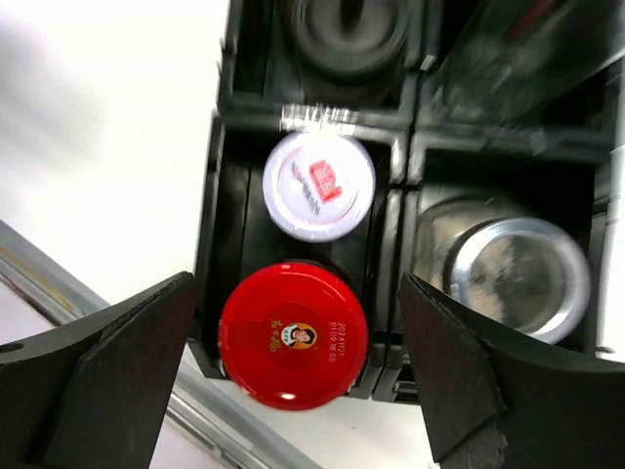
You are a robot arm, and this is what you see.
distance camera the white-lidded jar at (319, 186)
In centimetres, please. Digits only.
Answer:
21.0
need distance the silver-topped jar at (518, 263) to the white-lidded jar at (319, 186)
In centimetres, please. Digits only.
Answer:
11.2
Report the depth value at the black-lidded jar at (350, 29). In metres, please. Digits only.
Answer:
0.199
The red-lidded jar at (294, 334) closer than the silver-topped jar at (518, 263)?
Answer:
Yep
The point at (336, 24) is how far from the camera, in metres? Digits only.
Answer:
0.199
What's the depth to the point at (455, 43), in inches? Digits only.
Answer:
9.6
